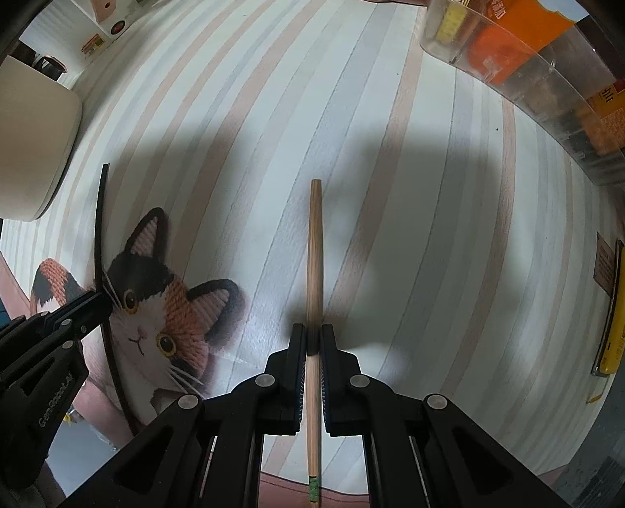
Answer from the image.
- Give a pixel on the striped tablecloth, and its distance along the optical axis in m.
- [417, 236], 0.138 m
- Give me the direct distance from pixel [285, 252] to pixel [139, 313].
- 0.117 m
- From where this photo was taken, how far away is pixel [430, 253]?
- 0.137 m
